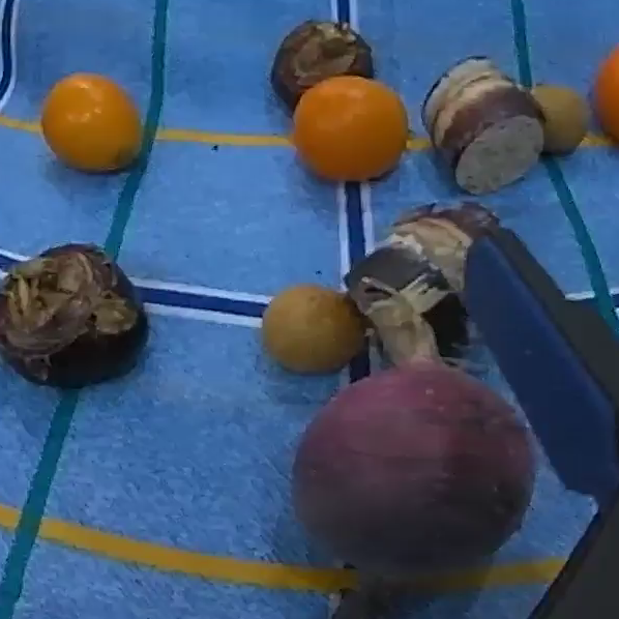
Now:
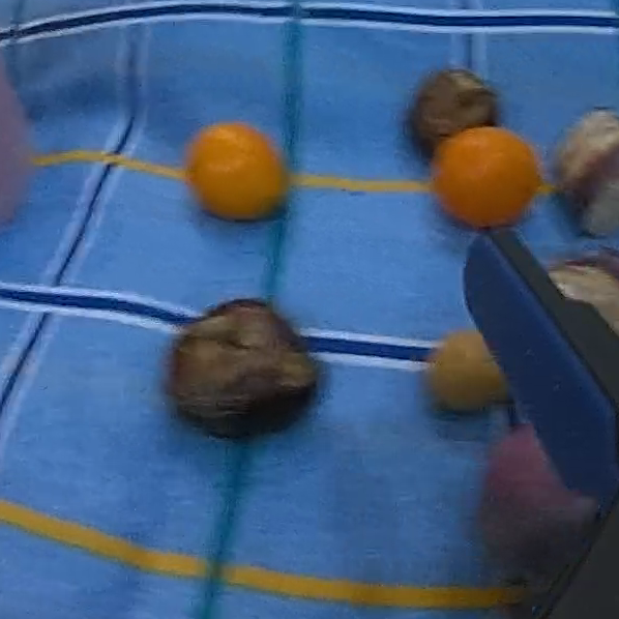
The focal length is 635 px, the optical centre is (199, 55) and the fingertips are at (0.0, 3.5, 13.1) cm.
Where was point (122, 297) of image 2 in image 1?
out of view
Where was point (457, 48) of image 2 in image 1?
[332, 0]
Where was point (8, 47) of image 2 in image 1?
out of view
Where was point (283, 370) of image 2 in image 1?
[99, 315]
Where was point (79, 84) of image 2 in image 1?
out of view
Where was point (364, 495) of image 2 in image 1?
[190, 454]
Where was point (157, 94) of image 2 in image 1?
[28, 52]
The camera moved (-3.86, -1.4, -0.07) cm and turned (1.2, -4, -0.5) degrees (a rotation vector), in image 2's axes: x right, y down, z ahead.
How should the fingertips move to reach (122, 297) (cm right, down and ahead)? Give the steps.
Match in image 1: out of view, so can't triangulate
Estimated depth ≈ 20.7 cm
Right of the camera ≈ -2.6 cm
Down from the camera ≈ 8.4 cm
From the fingertips = (right, down, depth) - fingertips = (-2.6, 8.4, 20.7) - (0.0, 3.5, 13.1) = (-2.6, 4.9, 7.6) cm
Between the fingers? no
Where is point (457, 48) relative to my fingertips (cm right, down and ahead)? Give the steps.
Match in image 1: (332, 0)
Lens distortion: too large to triangulate
Estimated depth ≈ 26.6 cm
Right of the camera ≈ 11.5 cm
Down from the camera ≈ -0.3 cm
From the fingertips = (right, down, depth) - fingertips = (11.5, -0.3, 26.6) - (0.0, 3.5, 13.1) = (11.5, -3.8, 13.5) cm
Between the fingers? no
